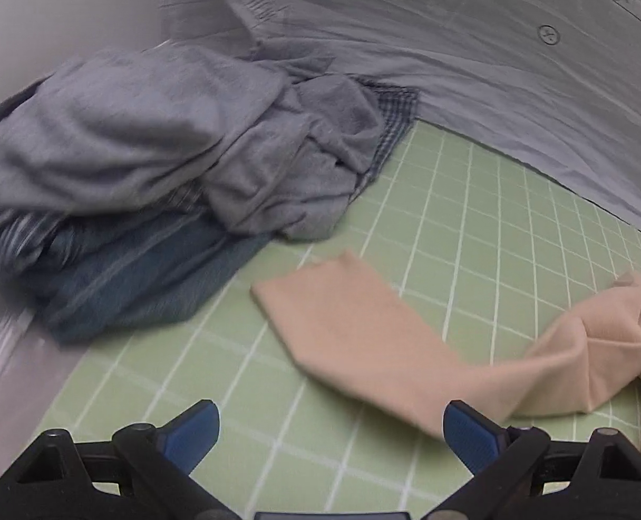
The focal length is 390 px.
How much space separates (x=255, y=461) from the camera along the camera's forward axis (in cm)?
18.8

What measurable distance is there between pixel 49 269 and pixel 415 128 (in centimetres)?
44.6

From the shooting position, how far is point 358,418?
0.212 m

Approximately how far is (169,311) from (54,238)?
0.088 metres

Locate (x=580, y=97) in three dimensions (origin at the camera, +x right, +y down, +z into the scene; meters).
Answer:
(0.346, -0.235, 0.416)

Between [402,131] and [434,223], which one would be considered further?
[402,131]

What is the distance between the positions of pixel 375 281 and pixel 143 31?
537 millimetres

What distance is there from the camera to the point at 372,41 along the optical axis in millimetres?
491

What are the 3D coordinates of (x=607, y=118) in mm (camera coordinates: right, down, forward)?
(388, -212, 409)

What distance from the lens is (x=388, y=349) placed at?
247mm

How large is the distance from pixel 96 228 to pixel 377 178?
0.878 feet

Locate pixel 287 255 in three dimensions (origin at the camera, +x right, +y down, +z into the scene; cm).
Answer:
(-2.5, -0.4, 29.7)

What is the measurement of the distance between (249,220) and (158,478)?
0.231m

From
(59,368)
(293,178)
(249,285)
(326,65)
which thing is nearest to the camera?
(59,368)

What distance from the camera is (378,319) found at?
264mm

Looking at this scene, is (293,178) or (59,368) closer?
(59,368)

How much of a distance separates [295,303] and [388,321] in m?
0.065

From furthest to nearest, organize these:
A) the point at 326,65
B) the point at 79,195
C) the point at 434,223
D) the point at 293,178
the point at 326,65 > the point at 434,223 > the point at 293,178 > the point at 79,195

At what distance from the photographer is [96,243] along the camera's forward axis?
0.209 metres

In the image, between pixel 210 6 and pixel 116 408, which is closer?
pixel 116 408

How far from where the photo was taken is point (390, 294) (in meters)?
0.281

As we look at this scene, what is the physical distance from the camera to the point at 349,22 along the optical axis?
48.5cm

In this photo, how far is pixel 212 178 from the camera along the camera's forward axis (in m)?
0.244
